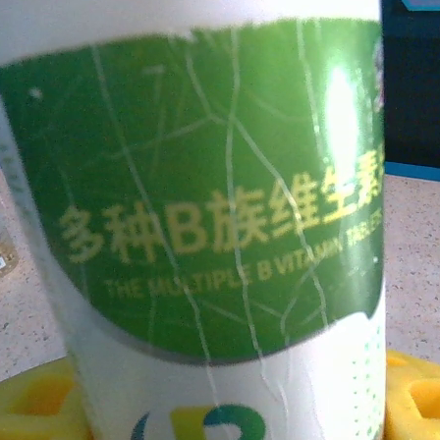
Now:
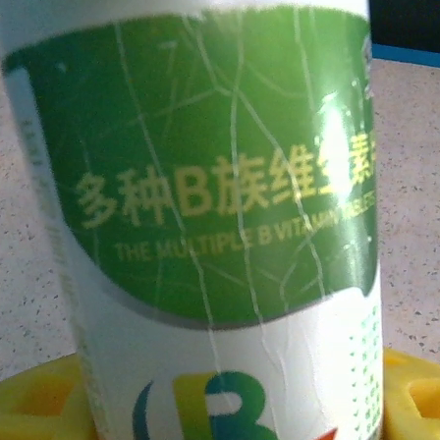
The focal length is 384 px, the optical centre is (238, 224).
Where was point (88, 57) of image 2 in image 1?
moved
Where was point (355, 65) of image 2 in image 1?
moved
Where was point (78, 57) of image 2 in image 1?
moved
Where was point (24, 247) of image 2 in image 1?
[38, 347]
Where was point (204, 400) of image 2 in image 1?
moved
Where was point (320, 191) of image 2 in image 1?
moved
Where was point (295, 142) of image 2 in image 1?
moved
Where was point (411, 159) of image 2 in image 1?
[391, 260]
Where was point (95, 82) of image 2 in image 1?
moved
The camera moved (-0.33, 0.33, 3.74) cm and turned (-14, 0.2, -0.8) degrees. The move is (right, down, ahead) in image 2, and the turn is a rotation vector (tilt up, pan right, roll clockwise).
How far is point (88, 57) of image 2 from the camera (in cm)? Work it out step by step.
Match in image 1: it moved, so can't triangulate
Depth ≈ 4.2 cm
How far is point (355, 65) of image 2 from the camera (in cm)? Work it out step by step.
Match in image 1: it moved, so can't triangulate
Depth ≈ 4.8 cm
